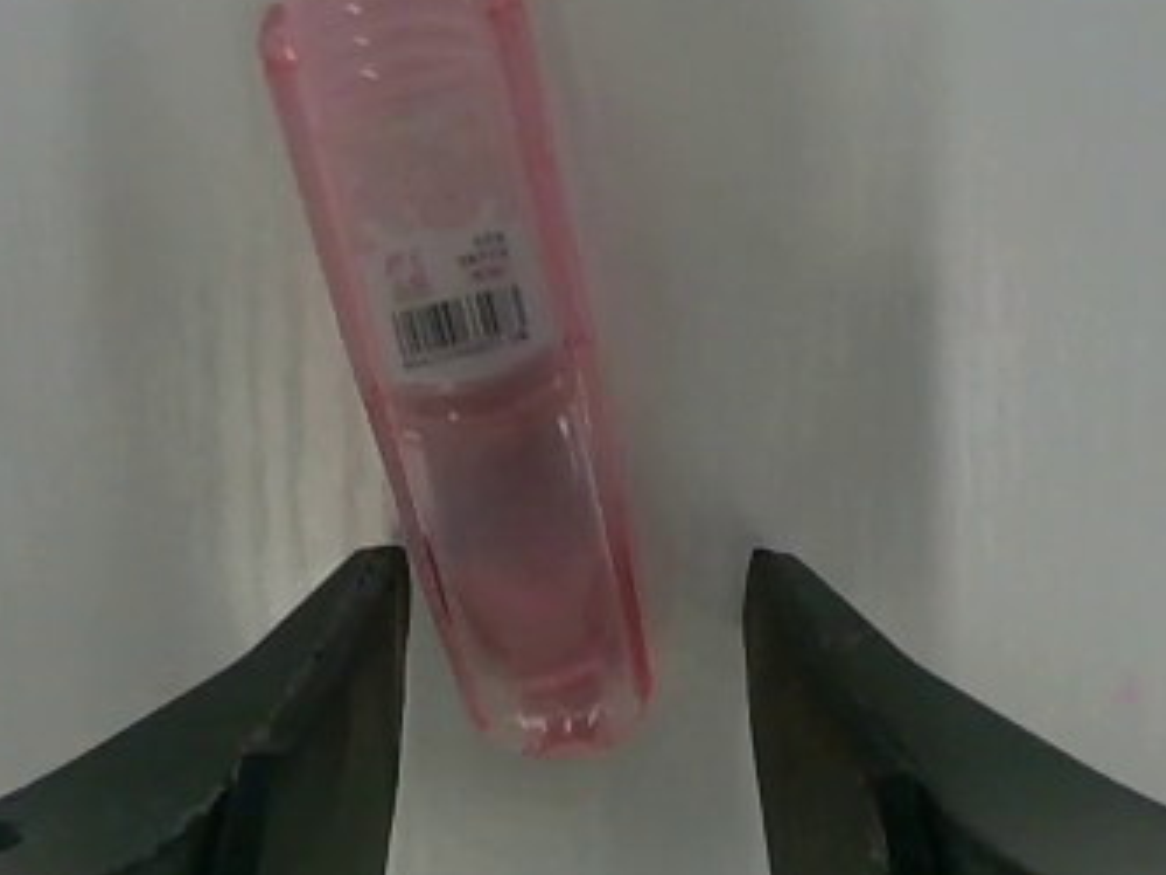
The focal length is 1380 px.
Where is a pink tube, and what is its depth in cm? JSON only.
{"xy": [421, 120], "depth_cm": 13.2}
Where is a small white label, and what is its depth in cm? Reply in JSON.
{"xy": [456, 299], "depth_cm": 13.6}
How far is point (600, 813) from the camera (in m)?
0.156
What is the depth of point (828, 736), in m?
0.099
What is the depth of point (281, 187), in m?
0.147
